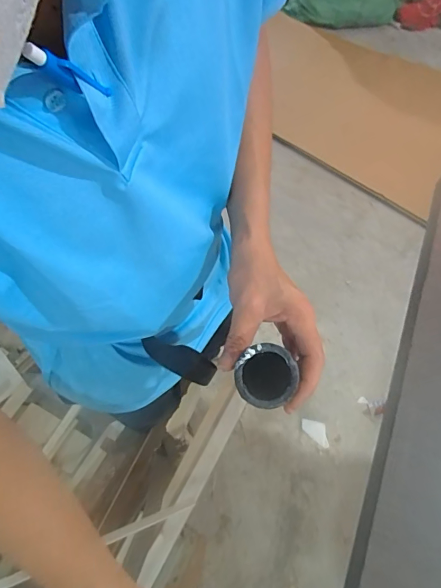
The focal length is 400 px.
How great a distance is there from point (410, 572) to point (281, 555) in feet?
3.158

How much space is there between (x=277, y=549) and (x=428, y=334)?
1000 millimetres

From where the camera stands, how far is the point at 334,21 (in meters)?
2.182

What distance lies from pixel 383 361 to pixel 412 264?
1.535 feet

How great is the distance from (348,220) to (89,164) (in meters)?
1.642

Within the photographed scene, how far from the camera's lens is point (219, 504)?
1240mm

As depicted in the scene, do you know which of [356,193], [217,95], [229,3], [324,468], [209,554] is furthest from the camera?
[356,193]

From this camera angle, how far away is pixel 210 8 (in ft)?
0.862

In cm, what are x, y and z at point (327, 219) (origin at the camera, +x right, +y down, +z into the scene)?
(45.5, -31.9, 170.5)

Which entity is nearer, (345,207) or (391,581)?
(391,581)

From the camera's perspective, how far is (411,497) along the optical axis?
397mm

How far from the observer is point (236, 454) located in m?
1.320

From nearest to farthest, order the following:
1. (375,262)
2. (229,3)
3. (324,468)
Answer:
(229,3) < (324,468) < (375,262)

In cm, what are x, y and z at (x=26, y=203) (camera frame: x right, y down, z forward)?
(-12.0, -5.6, 24.7)

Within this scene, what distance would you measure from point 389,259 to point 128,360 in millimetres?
1476

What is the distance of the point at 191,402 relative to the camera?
1.027m

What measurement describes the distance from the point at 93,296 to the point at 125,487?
72.7cm

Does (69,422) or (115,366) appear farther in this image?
(69,422)

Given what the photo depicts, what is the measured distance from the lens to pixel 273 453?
4.346 feet

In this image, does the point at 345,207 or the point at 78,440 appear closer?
the point at 78,440

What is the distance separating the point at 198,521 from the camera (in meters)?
1.206

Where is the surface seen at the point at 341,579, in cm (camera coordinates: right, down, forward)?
(34.0, 80.3, 112.2)

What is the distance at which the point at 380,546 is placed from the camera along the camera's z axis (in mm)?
376
